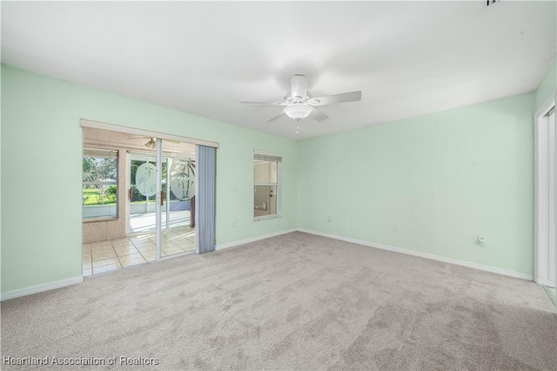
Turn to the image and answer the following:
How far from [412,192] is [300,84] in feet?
9.71

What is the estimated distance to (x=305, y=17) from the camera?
5.13 feet

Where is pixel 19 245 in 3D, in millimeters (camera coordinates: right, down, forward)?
(-2857, 658, 2334)

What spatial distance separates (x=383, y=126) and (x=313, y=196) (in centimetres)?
227

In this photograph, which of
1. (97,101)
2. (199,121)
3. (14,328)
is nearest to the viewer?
(14,328)

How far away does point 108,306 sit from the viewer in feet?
7.09

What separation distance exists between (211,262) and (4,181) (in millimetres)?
2536

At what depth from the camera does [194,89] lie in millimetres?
2779

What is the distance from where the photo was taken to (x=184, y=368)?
1.44 metres

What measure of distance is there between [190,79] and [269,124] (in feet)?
6.63

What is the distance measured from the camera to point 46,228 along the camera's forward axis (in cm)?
248

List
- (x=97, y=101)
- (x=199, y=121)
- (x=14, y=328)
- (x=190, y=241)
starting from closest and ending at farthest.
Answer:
(x=14, y=328), (x=97, y=101), (x=199, y=121), (x=190, y=241)

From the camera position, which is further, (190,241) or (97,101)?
(190,241)

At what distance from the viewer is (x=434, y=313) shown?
2.09 meters

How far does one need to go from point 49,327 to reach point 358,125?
16.7 feet

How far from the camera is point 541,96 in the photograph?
2.55 metres

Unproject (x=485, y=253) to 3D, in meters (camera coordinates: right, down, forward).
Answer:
(3.06, 1.01, 3.13)

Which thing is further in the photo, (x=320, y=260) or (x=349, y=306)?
(x=320, y=260)

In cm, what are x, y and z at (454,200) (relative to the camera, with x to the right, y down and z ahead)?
(283, 24, 339)

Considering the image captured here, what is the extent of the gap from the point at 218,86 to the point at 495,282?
14.4 ft

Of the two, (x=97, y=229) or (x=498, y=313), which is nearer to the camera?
(x=498, y=313)

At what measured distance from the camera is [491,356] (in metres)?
1.57

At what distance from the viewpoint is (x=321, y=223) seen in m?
5.32
